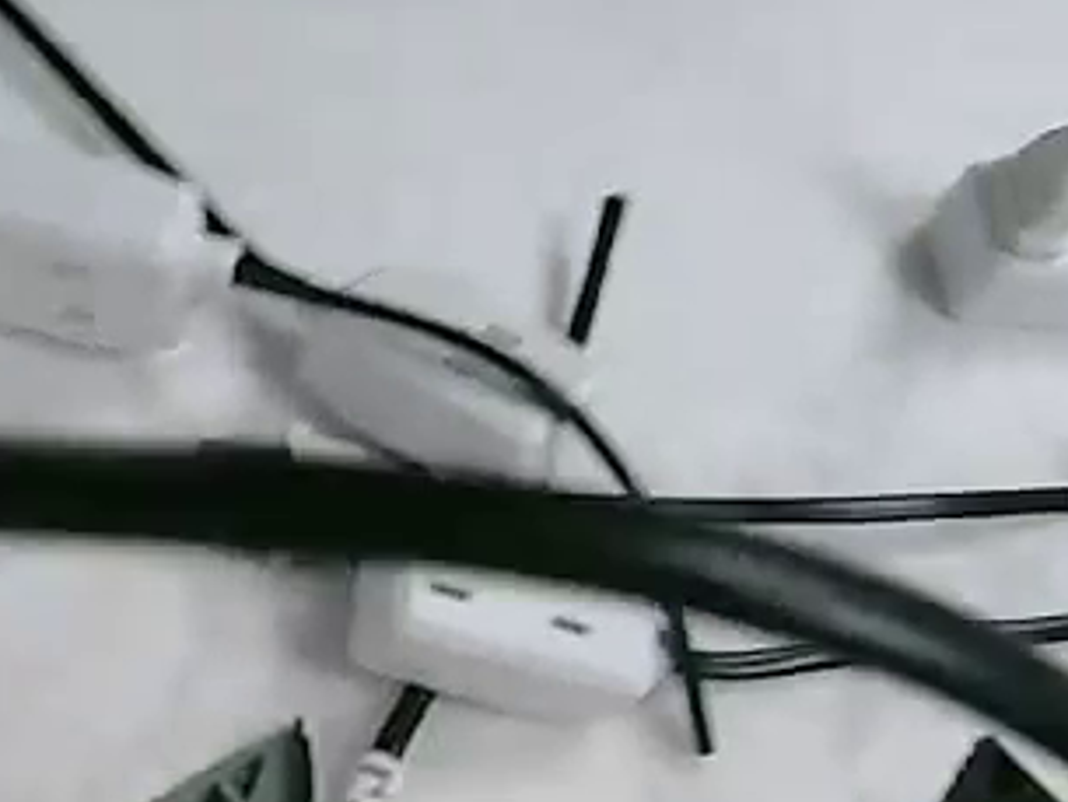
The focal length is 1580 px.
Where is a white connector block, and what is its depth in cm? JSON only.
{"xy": [47, 243], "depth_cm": 28.0}
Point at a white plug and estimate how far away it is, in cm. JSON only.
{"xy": [1006, 246], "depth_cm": 33.1}
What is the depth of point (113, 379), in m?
0.296
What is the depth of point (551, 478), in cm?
28.9
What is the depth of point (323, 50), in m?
0.349
